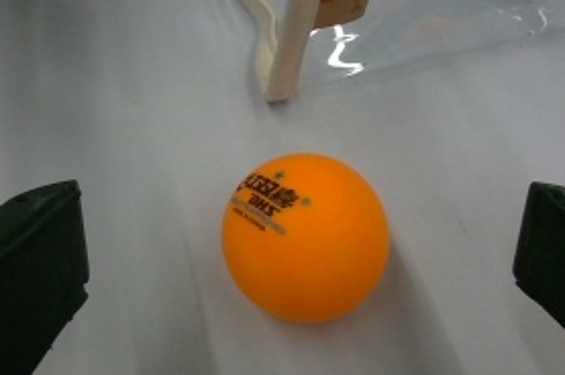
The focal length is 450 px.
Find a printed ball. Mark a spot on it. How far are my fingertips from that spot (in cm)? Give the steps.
Where the fingertips would meet: pixel (297, 194), depth ≈ 11.2 cm
Printed ball: pixel (304, 235), depth ≈ 9.0 cm
Forward = object depth - fingertip depth = 9.0 - 11.2 = -2.2 cm
Right of the fingertips ≈ 0.0 cm
Down from the fingertips ≈ 0.7 cm
Straight-line distance = √(forward² + right² + down²) = √((-2.2)² + 0.0² + 0.7²) = 2.3 cm
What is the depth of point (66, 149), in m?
0.14
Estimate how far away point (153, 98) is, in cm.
15.1
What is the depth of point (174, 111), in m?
0.15
